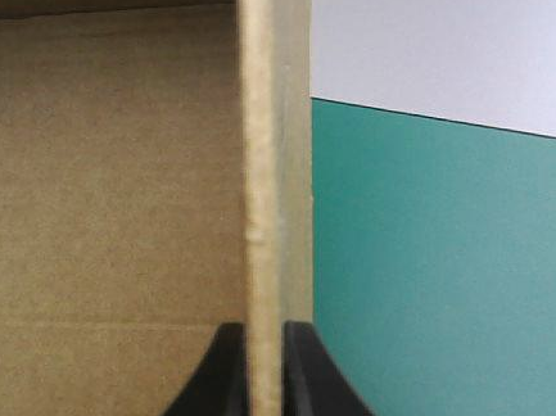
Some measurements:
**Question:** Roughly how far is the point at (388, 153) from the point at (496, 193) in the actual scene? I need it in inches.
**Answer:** about 3.5 inches

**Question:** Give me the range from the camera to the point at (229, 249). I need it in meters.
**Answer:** about 0.189 meters

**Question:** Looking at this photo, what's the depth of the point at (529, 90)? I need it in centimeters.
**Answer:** about 50.8 centimeters

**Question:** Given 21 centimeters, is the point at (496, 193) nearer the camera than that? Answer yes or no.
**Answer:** no

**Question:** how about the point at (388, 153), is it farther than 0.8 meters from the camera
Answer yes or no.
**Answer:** no

